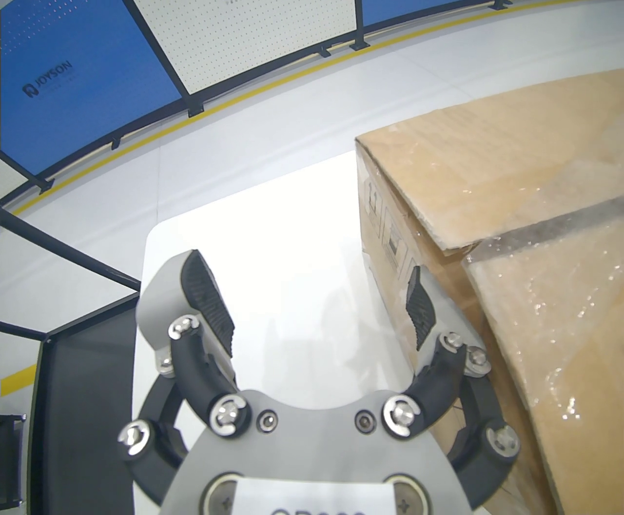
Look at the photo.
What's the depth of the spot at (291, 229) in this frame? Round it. 0.34 metres.
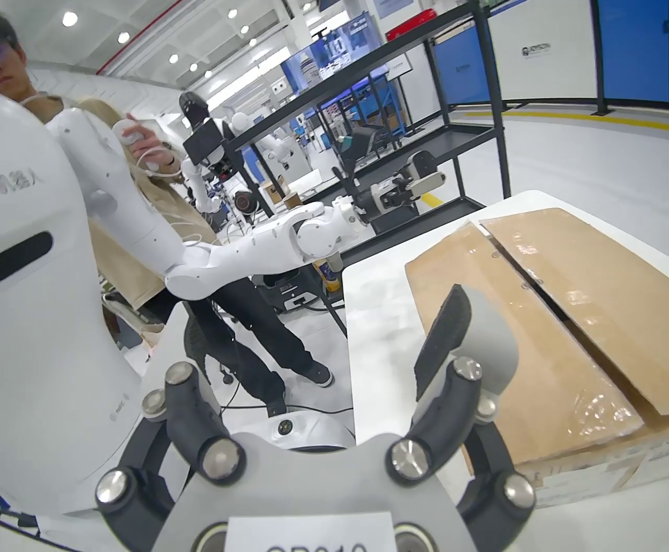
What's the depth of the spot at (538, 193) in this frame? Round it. 0.66 metres.
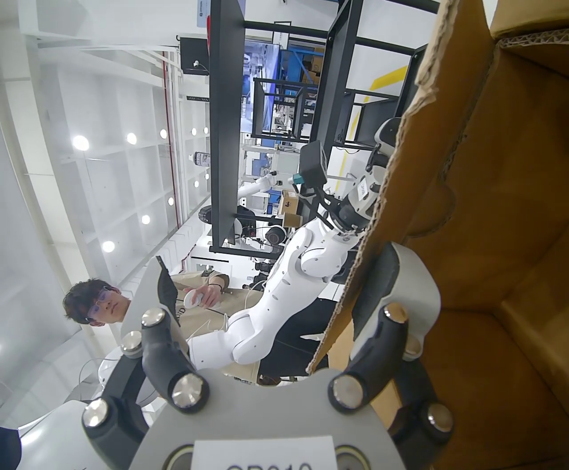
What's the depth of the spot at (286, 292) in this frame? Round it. 0.45 metres.
